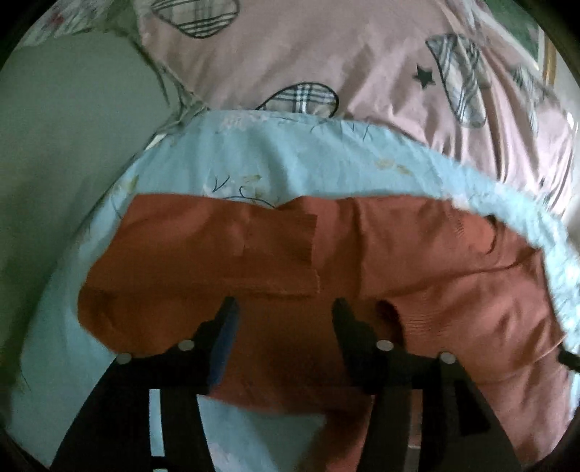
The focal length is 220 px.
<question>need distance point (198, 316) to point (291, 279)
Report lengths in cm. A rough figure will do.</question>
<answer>about 7 centimetres</answer>
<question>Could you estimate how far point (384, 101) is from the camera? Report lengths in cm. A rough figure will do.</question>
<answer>about 31 centimetres</answer>
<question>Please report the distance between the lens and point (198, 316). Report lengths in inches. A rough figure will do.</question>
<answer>about 6 inches</answer>
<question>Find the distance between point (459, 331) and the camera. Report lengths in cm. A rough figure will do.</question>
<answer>about 15 centimetres</answer>
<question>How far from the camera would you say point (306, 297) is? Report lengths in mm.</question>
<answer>about 163 millimetres</answer>
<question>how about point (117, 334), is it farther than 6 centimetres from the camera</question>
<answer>yep</answer>
